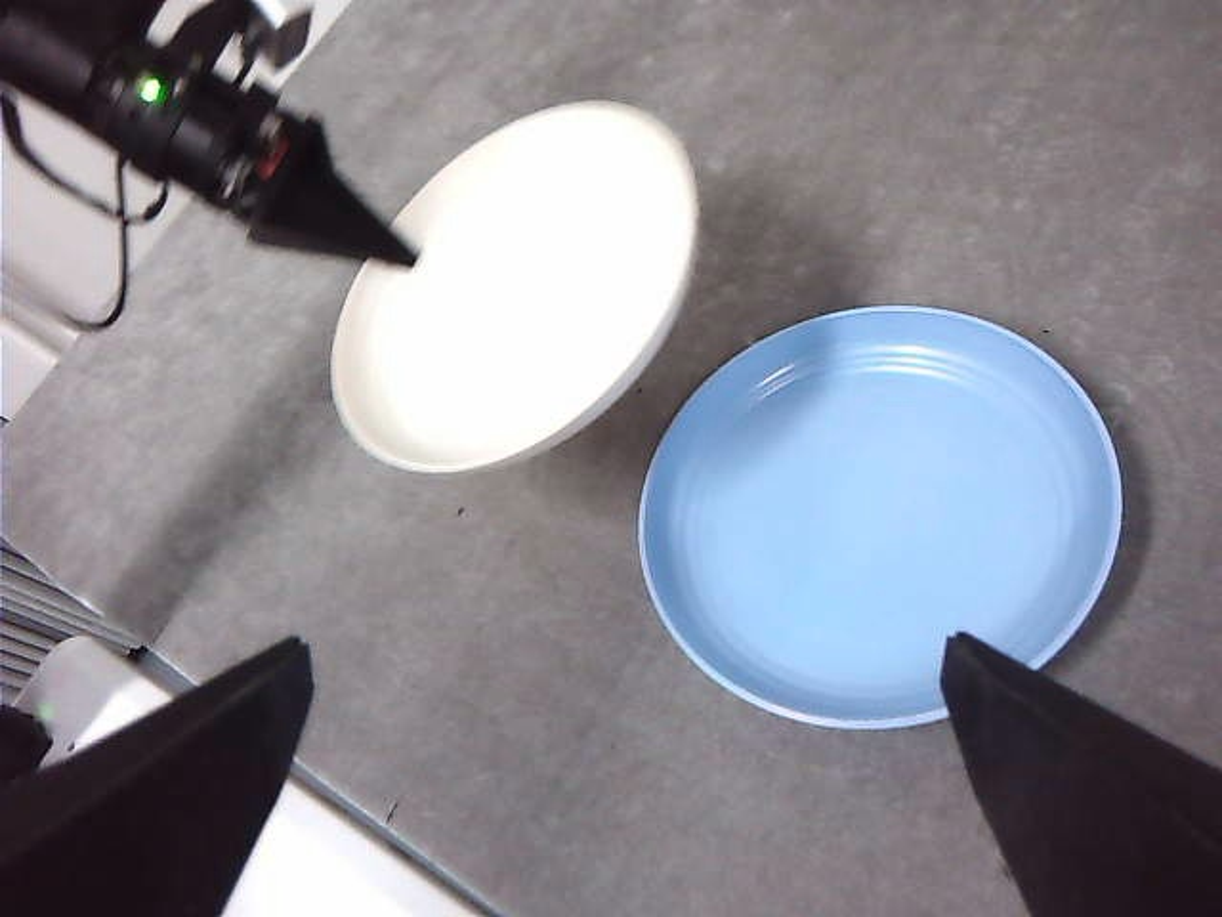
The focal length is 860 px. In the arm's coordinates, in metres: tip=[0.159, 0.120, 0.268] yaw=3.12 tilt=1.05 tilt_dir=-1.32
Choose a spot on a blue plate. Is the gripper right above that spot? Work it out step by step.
Blue plate: at (879, 509)
Spot straight below the gripper: (922, 913)
Error right in the image: about 0.013 m (measured in the arm's xy plane; from this camera angle, the point appears left of the landing spot)
Error up in the image: about 0.158 m
Image right, in the arm's axes = (cos(yaw), sin(yaw)) = (cos(3.12), sin(3.12)) = (-1.000, 0.022)
Image up, in the arm's axes = (-sin(yaw), cos(yaw)) = (-0.022, -1.000)
Move = error right * image right + error up * image up = 0.013 * (-1.000, 0.022) + 0.158 * (-0.022, -1.000) = (-0.016, -0.158) m
Goal = tip + move = (0.159, 0.120) + (-0.016, -0.158) = (0.143, -0.038) m
Distance to move = sqrt((-0.016)^2 + (-0.158)^2) = 0.159 m
Lined up (within 0.02 m)? 0.159 >= 0.02, so no
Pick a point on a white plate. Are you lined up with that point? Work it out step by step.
White plate: at (516, 287)
Spot straight below the gripper: (922, 913)
Error right in the image: about -0.121 m
Error up in the image: about 0.254 m
Image right, in the arm's axes = (cos(yaw), sin(yaw)) = (cos(3.12), sin(3.12)) = (-1.000, 0.022)
Image up, in the arm's axes = (-sin(yaw), cos(yaw)) = (-0.022, -1.000)
Move = error right * image right + error up * image up = -0.121 * (-1.000, 0.022) + 0.254 * (-0.022, -1.000) = (0.115, -0.257) m
Goal = tip + move = (0.159, 0.120) + (0.115, -0.257) = (0.274, -0.137) m
Distance to move = sqrt(0.115^2 + (-0.257)^2) = 0.282 m
Lined up (within 0.02 m)? 0.282 >= 0.02, so no
